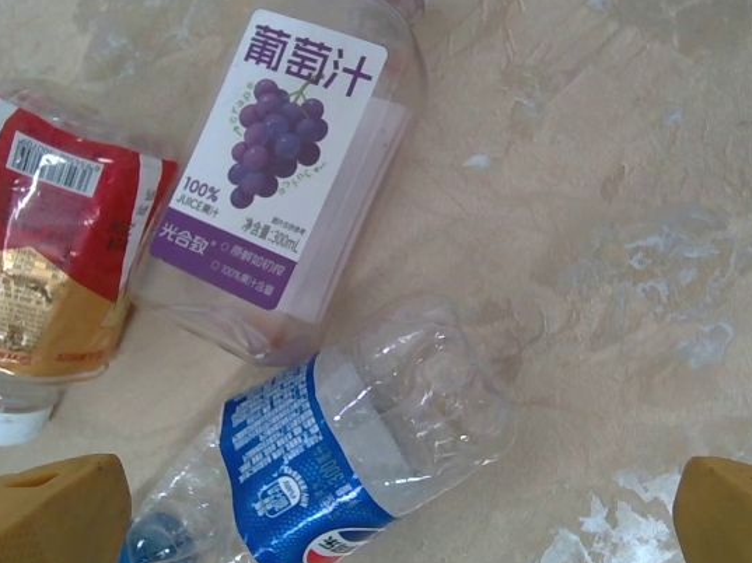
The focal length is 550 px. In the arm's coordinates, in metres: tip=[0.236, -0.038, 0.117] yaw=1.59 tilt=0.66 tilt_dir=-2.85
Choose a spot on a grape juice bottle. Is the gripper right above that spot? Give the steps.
Grape juice bottle: at (289, 161)
Going straight down, the gripper lands at: (447, 442)
Offset right in the image ≈ -0.051 m
Offset up in the image ≈ 0.087 m
Image right, in the arm's axes = (cos(yaw), sin(yaw)) = (cos(1.59), sin(1.59)) = (-0.019, 1.000)
Image up, in the arm's axes = (-sin(yaw), cos(yaw)) = (-1.000, -0.019)
Move = offset right × image right + offset up × image up = -0.051 × (-0.019, 1.000) + 0.087 × (-1.000, -0.019) = (-0.086, -0.053) m
New position = tip + move = (0.236, -0.038) + (-0.086, -0.053) = (0.150, -0.091) m
Distance to move = √((-0.086)² + (-0.053)²) = 0.101 m
Lined up (within 0.02 m)? 0.101 ≥ 0.02, so no
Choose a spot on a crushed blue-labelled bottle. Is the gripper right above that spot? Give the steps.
Crushed blue-labelled bottle: at (315, 485)
Going straight down, the gripper lands at: (447, 442)
Offset right in the image ≈ -0.038 m
Offset up in the image ≈ -0.013 m
Image right, in the arm's axes = (cos(yaw), sin(yaw)) = (cos(1.59), sin(1.59)) = (-0.019, 1.000)
Image up, in the arm's axes = (-sin(yaw), cos(yaw)) = (-1.000, -0.019)
Move = offset right × image right + offset up × image up = -0.038 × (-0.019, 1.000) + (-0.013) × (-1.000, -0.019) = (0.014, -0.038) m
New position = tip + move = (0.236, -0.038) + (0.014, -0.038) = (0.250, -0.076) m
Distance to move = √(0.014² + (-0.038)²) = 0.040 m
Lined up (within 0.02 m)? 0.040 ≥ 0.02, so no
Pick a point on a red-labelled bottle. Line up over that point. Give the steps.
Red-labelled bottle: at (52, 245)
Going straight down, the gripper lands at: (447, 442)
Offset right in the image ≈ -0.126 m
Offset up in the image ≈ 0.058 m
Image right, in the arm's axes = (cos(yaw), sin(yaw)) = (cos(1.59), sin(1.59)) = (-0.019, 1.000)
Image up, in the arm's axes = (-sin(yaw), cos(yaw)) = (-1.000, -0.019)
Move = offset right × image right + offset up × image up = -0.126 × (-0.019, 1.000) + 0.058 × (-1.000, -0.019) = (-0.056, -0.127) m
New position = tip + move = (0.236, -0.038) + (-0.056, -0.127) = (0.180, -0.165) m
Distance to move = √((-0.056)² + (-0.127)²) = 0.139 m
Already lined up (within 0.02 m)? 0.139 ≥ 0.02, so no
